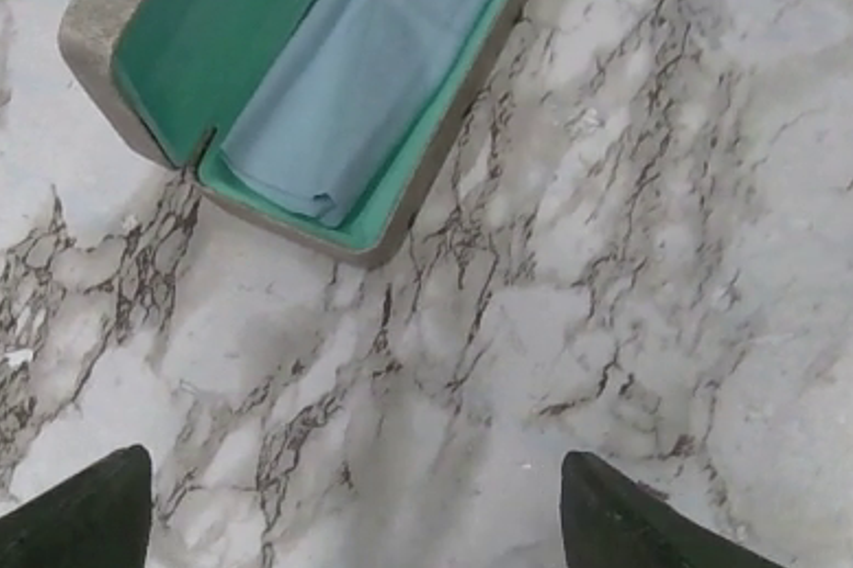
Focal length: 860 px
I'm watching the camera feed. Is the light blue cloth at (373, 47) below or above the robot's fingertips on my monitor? Above.
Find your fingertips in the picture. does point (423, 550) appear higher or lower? Lower.
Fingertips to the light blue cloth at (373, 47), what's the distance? Approximately 16.8 cm.
